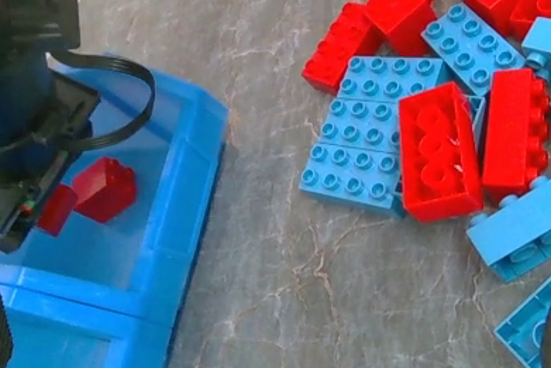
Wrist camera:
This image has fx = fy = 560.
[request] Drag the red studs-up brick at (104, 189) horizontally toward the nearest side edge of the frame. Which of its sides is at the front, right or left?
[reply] left
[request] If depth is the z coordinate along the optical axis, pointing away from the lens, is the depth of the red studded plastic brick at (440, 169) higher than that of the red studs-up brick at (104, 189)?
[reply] no
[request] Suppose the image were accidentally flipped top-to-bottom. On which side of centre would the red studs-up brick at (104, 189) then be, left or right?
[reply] left
